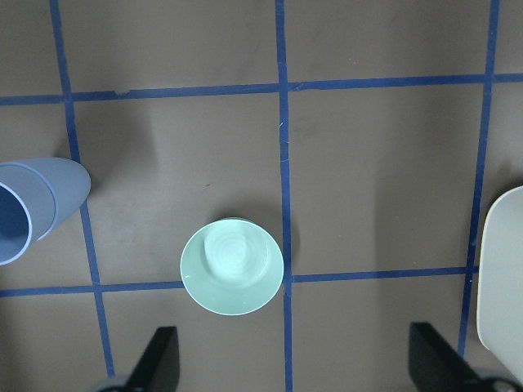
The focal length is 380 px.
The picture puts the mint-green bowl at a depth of 48 centimetres.
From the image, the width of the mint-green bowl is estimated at 12 centimetres.
